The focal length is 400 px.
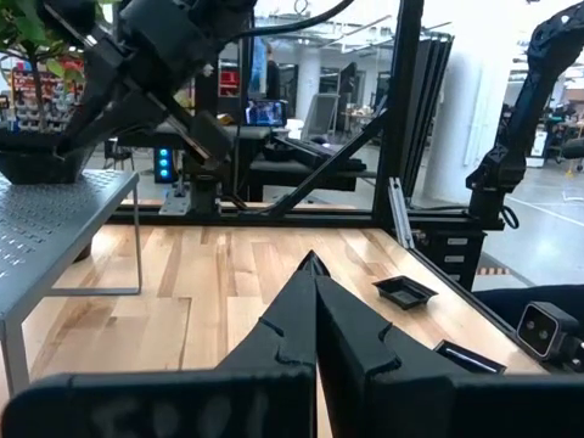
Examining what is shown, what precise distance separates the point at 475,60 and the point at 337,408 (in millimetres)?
4054

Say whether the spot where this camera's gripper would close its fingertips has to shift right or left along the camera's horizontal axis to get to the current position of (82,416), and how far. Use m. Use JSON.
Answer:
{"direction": "left", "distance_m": 0.027}

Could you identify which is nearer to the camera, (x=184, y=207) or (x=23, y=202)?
(x=23, y=202)

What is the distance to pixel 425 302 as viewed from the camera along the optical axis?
54.2cm

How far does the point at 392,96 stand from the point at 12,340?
71.3 centimetres

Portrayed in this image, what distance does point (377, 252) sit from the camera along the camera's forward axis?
2.266 feet

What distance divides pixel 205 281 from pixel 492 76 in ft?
12.30

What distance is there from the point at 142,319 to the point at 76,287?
12.7cm

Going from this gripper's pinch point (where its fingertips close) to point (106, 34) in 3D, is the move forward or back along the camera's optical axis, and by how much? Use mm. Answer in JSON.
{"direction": "forward", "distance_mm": 174}

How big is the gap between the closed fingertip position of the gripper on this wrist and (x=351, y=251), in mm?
588

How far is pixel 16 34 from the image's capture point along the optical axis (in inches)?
18.56

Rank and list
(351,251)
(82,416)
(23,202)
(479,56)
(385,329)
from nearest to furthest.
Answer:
(82,416), (385,329), (23,202), (351,251), (479,56)

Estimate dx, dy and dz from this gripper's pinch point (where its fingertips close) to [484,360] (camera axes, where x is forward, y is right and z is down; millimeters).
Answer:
(256, 171, 111)

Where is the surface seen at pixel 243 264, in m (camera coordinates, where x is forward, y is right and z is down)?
(0.618, -0.076, 0.072)

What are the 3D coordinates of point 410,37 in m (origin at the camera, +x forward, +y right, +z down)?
(0.699, 0.209, -0.321)

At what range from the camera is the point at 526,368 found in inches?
16.78

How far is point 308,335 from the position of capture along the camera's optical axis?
0.07 m

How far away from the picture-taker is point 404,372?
0.06 m

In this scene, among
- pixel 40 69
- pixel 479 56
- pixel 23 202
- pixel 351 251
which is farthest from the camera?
pixel 479 56

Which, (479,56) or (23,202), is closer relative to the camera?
(23,202)

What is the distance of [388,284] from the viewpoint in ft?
1.87

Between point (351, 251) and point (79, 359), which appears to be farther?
point (351, 251)

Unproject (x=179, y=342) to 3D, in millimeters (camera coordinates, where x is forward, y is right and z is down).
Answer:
(432, -125, 137)

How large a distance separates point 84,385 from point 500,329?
21.67 inches

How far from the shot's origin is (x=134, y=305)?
1.610 ft

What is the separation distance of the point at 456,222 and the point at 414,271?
0.777 feet

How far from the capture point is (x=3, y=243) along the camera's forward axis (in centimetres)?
24.6
